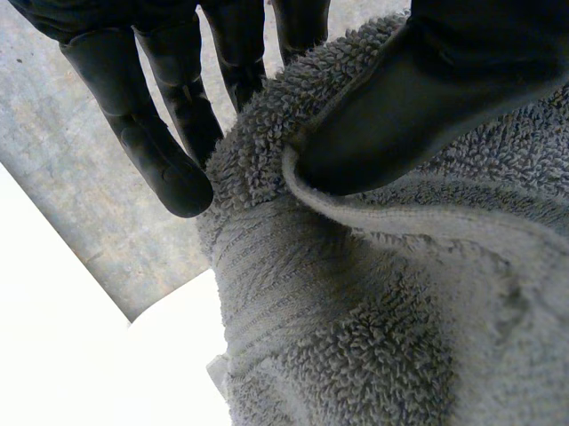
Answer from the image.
(1) Now determine: the surface at (12,288) or the surface at (16,122), which is farther from the camera?
A: the surface at (16,122)
B: the surface at (12,288)
Solution: A
(2) What's the length of the vector from the surface at (12,288) to the surface at (16,122)?
A: 30.2 cm
B: 61.4 cm
Solution: A
(3) In this picture, how far from the camera is the surface at (82,381)?
A: 21.0 cm
B: 45.7 cm
Solution: B
(4) I need to know which is nearer the camera, the surface at (23,354) or the surface at (91,187).
A: the surface at (91,187)
B: the surface at (23,354)
Solution: B
(5) Let me know the depth of the surface at (79,131).
A: 13.0 cm
B: 59.9 cm
C: 27.9 cm
D: 6.0 cm
Solution: B
(6) Give me the depth of the surface at (15,28).
A: 55.4 cm
B: 33.3 cm
C: 92.1 cm
Solution: A
(7) Find the distance between the surface at (23,354) and the surface at (91,187).
A: 94.6 cm
B: 53.9 cm
C: 165.9 cm
D: 30.7 cm
Solution: D
